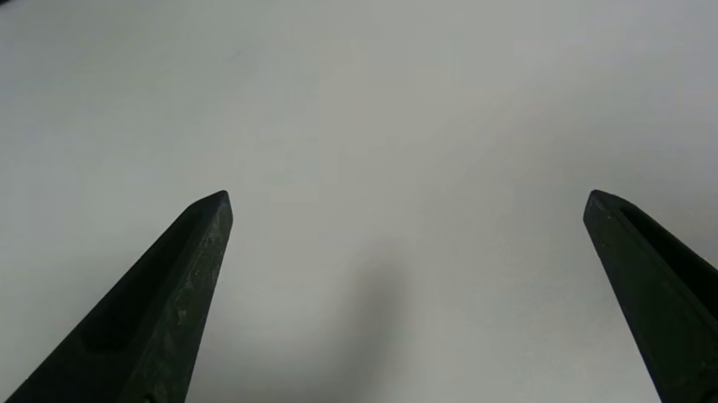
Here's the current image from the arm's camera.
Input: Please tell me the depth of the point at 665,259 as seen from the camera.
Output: 0.093 meters
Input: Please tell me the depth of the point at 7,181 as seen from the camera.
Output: 0.287 meters
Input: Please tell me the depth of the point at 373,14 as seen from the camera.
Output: 0.279 meters
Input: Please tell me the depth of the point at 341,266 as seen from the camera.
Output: 0.246 meters
